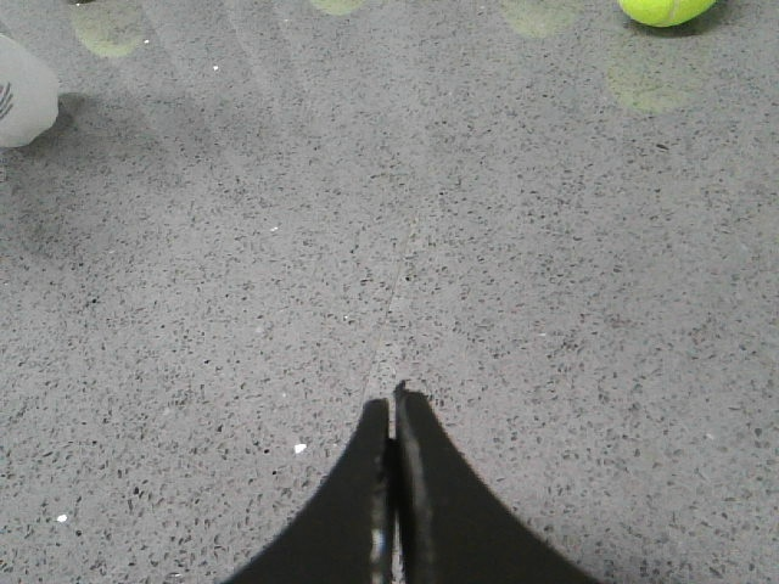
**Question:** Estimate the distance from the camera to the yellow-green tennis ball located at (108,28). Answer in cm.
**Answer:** 54.3

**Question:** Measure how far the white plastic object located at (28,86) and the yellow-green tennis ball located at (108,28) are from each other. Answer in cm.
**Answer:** 14.9

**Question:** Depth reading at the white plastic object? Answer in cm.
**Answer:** 42.5

